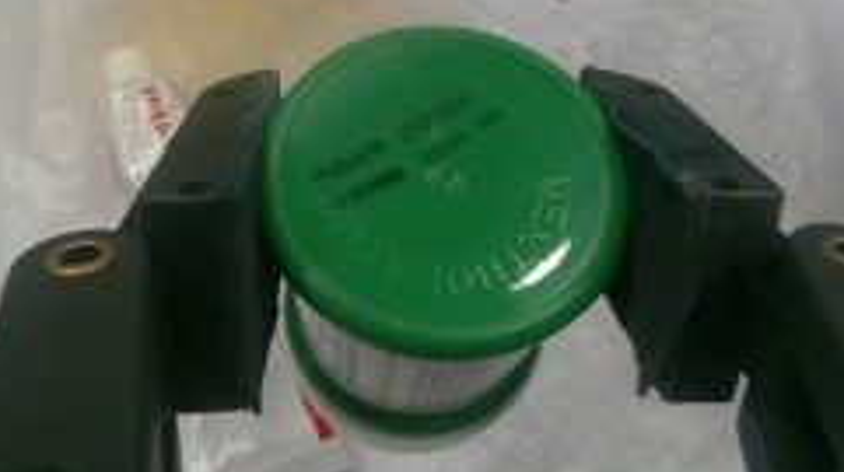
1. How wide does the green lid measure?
35 mm
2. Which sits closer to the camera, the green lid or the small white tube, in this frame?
The green lid
